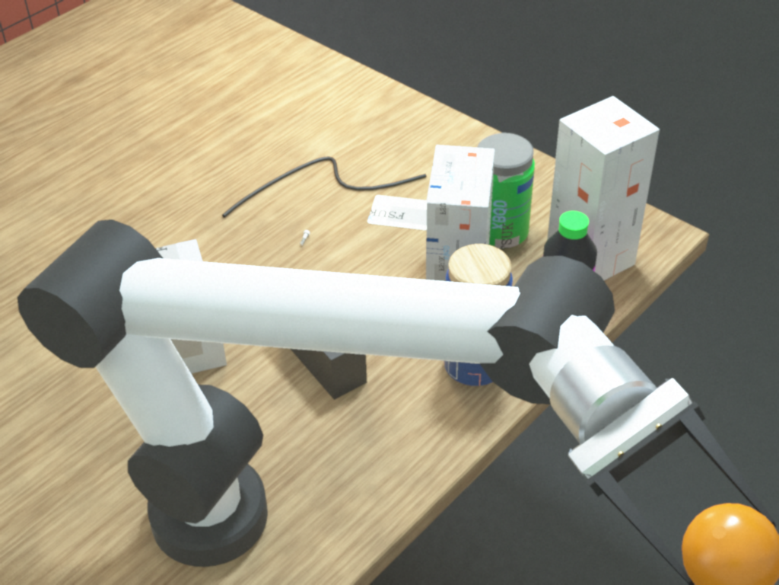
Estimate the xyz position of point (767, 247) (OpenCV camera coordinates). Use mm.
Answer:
(781, -92, 2408)

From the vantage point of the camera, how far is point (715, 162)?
2612 millimetres

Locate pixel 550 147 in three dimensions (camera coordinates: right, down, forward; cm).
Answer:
(36.7, -33.1, 266.1)

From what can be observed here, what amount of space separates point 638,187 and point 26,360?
698 millimetres

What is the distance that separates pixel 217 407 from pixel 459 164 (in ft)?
1.313

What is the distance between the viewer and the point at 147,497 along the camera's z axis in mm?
1053

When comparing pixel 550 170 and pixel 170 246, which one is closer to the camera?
pixel 170 246

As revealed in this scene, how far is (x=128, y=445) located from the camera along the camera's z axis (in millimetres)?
1191

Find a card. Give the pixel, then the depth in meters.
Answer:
(399, 212), 1.443 meters

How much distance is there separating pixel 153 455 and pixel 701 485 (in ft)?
4.079

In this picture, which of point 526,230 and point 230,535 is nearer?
point 230,535

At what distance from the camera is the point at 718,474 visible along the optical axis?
2001mm

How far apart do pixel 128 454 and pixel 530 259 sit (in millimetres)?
517

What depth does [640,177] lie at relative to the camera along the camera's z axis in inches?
49.90

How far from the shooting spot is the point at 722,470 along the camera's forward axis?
813mm

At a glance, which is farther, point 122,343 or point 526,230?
point 526,230

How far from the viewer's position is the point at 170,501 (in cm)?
103.6

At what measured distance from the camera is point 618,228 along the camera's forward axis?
1.304 m
